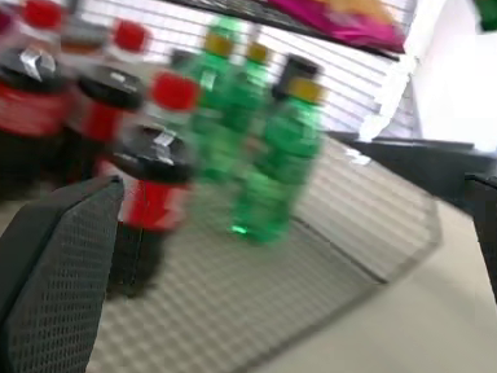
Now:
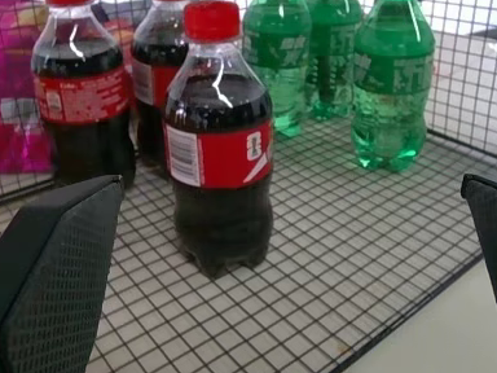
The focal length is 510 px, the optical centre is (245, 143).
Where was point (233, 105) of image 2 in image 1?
[173, 163]
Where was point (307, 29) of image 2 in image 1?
[225, 105]
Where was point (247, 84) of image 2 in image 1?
[184, 147]
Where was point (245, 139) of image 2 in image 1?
[172, 192]
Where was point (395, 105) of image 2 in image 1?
[280, 190]
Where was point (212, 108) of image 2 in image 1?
[155, 160]
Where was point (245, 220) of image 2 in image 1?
[147, 258]
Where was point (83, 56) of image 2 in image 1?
[39, 76]
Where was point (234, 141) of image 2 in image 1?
[163, 192]
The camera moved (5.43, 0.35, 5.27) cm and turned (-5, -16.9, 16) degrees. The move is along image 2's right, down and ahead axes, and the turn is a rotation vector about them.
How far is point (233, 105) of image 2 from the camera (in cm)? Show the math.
Match in image 1: (173, 163)
Lens distortion: small
With the camera's turn undone = (173, 163) rotated by (5, 16.9, -16) degrees = (325, 117)
Parallax in x = 325 - 233 = 92 px
Pixels from centre = 325 - 245 = 80 px
Depth = (focal length * move right - pixels from centre * move ahead) / parallax = (510 * 5.43 - 80 * 5.27) / 92 = (2769.3 - 421.6) / 92 = 2347.7 / 92 = 25.5 cm
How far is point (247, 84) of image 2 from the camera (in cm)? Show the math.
Match in image 1: (184, 147)
Lens distortion: small
With the camera's turn undone = (184, 147) rotated by (5, 16.9, -16) degrees = (331, 98)
Parallax in x = 331 - 247 = 84 px
Pixels from centre = 331 - 245 = 86 px
Depth = (focal length * move right - pixels from centre * move ahead) / parallax = (510 * 5.43 - 86 * 5.27) / 84 = (2769.3 - 453.22) / 84 = 2316.08 / 84 = 27.6 cm
